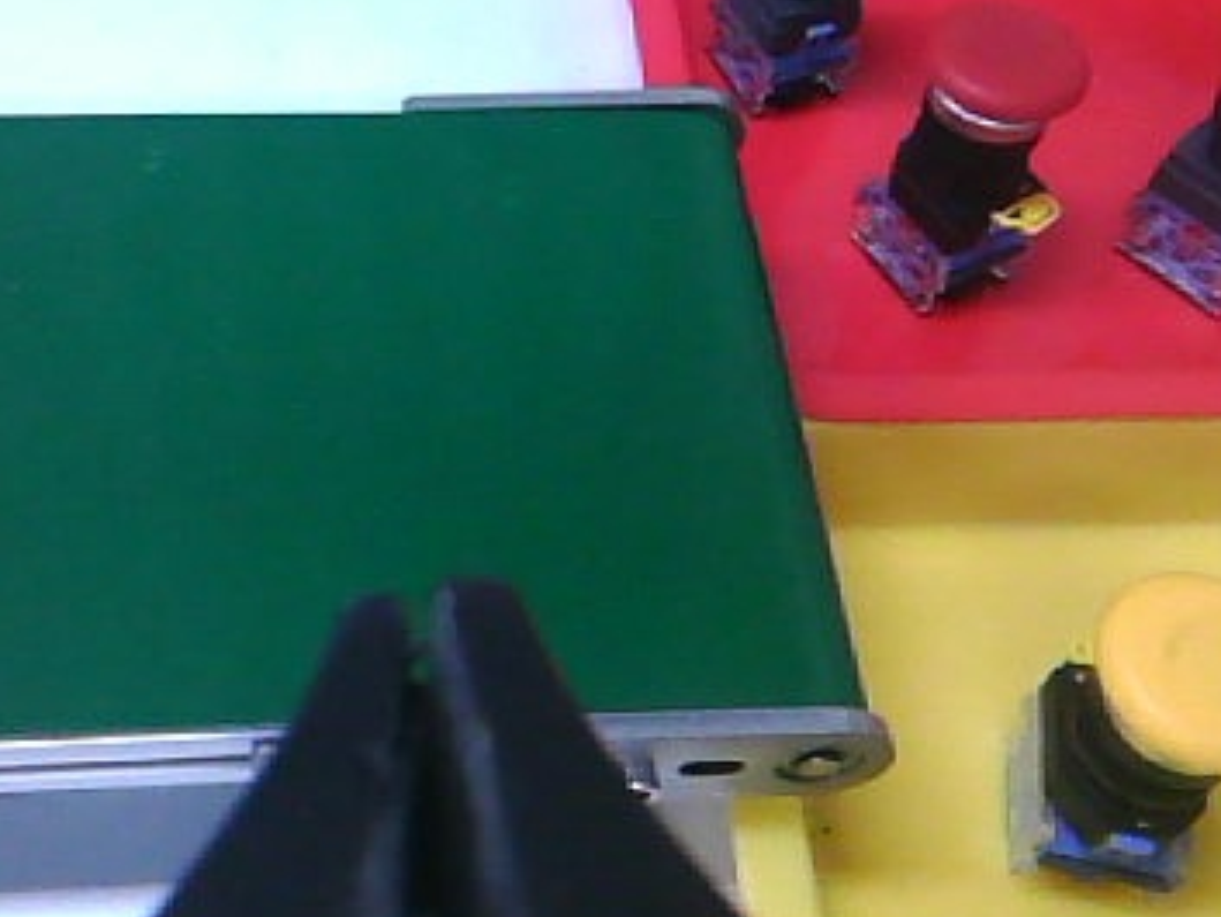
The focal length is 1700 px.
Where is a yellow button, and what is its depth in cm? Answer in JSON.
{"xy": [1208, 679], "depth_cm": 29.8}
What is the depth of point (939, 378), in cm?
39.5
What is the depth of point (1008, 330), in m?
0.440
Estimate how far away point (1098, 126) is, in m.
0.488
